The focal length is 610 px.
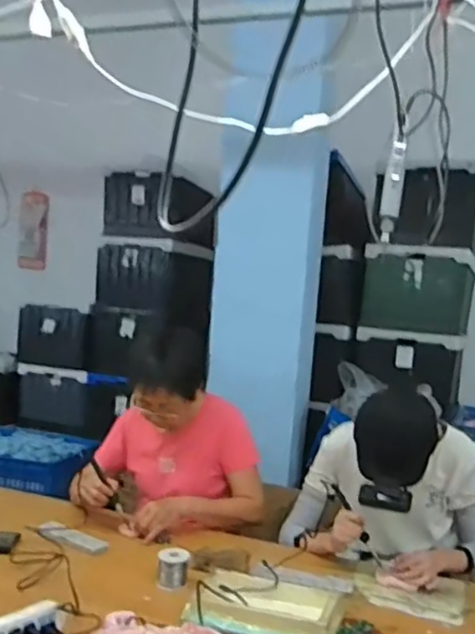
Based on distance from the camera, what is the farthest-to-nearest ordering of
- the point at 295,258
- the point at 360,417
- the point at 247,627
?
1. the point at 295,258
2. the point at 360,417
3. the point at 247,627

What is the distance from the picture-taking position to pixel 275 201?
2842 mm

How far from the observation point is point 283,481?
2.737 metres

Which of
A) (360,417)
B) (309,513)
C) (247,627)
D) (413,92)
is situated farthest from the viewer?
(309,513)

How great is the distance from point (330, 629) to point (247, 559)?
0.288 meters

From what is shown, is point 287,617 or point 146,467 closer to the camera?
point 287,617

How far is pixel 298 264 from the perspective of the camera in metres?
2.796

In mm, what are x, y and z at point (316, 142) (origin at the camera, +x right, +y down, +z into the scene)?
(355, -763, 2799)

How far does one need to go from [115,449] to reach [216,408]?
29.8 cm

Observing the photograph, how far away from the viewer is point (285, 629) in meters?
0.972

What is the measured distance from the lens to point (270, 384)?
9.252 feet

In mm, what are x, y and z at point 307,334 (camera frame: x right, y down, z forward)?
(333, 86, 2879)

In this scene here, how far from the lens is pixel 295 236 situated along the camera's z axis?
2837 millimetres

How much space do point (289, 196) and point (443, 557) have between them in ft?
6.039

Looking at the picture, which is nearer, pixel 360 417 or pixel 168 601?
pixel 168 601

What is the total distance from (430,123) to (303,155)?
1.716m

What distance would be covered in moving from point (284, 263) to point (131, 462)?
1509mm

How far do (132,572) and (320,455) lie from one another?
0.522 m

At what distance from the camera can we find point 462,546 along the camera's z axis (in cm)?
140.0

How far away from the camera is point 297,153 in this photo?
9.089ft

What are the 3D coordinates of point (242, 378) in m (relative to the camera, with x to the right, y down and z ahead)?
(0.025, 0.294, 2.868)

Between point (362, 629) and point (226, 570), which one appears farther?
point (226, 570)

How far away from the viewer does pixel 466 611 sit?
1.127 m
